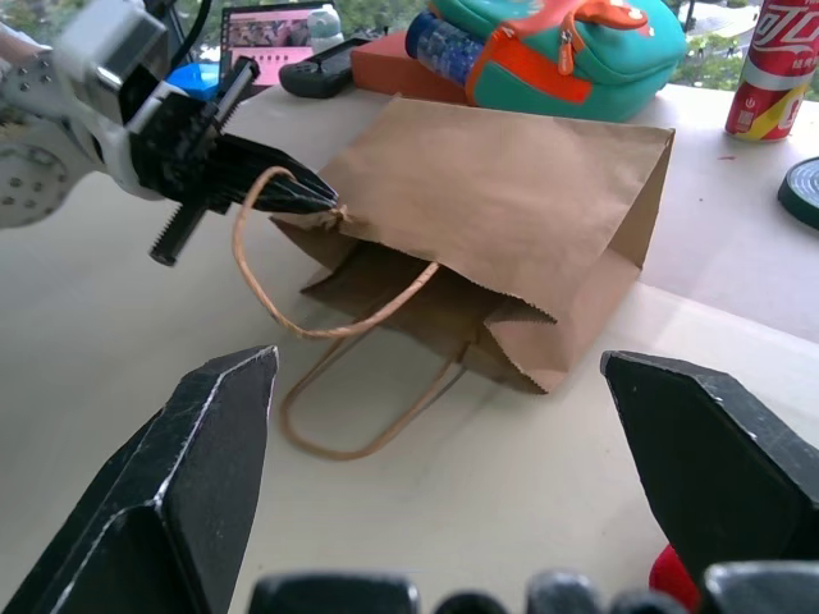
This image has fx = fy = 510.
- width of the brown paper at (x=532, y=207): 20.0 centimetres
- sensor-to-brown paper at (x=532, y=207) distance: 28.3 centimetres
